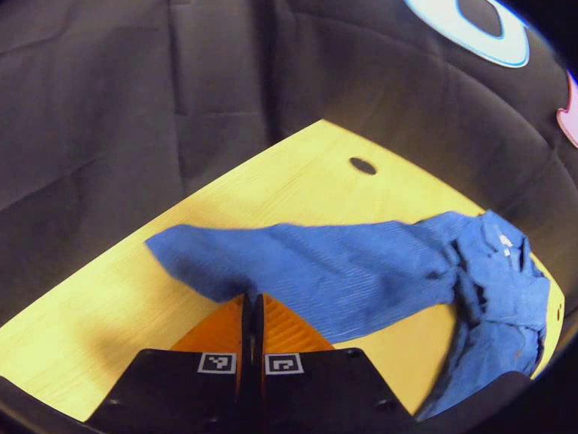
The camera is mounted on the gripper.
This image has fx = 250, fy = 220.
the point at [234, 203] depth from viewpoint (millimetres) ... 259
range the point at [128, 295] to the point at [126, 140] (millimetres) ... 391
true distance the point at [210, 68] to the point at [61, 207] (millimetres) ... 459
camera depth of the point at [356, 108] (millimetres) ... 419
camera-nearest of the point at [128, 295] and the point at [210, 68] ... point at [128, 295]
distance camera to the point at [126, 140] (millimetres) ... 384
